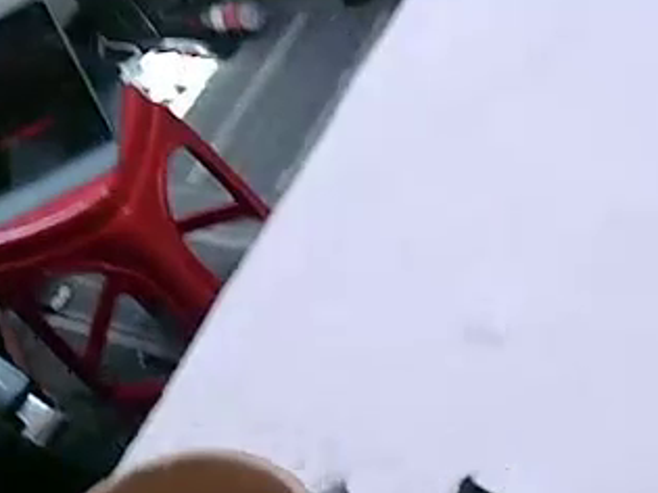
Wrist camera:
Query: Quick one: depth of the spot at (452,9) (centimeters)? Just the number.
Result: 45.6
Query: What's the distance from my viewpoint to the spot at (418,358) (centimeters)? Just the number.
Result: 36.8
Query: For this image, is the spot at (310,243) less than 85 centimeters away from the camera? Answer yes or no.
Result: yes
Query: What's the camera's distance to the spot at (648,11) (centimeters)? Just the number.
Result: 40.9
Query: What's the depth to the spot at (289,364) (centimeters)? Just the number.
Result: 39.0
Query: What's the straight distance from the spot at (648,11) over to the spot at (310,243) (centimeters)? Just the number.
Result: 17.6
